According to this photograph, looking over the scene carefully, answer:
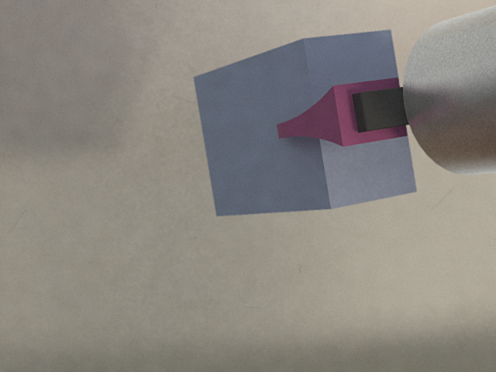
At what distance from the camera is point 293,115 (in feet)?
1.512

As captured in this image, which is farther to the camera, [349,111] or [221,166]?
[221,166]

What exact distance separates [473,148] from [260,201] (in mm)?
156

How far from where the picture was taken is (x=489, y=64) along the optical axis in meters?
0.345

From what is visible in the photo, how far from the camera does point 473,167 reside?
380 millimetres

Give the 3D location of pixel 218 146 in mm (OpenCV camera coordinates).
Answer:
(-16, -21, 531)

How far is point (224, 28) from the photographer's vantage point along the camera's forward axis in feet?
2.105

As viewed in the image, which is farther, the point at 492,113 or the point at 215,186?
the point at 215,186

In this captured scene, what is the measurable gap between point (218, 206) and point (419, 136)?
181 mm

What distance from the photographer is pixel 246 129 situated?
50.2cm

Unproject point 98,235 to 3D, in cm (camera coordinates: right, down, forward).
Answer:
(-11.2, 3.7, 74.2)

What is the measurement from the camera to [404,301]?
831mm

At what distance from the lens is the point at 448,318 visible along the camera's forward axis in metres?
0.853

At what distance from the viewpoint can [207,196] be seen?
73.1cm

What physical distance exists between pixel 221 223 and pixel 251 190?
24.5 cm

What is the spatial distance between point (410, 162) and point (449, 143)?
0.311ft

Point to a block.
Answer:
(293, 162)

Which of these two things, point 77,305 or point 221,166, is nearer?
point 221,166
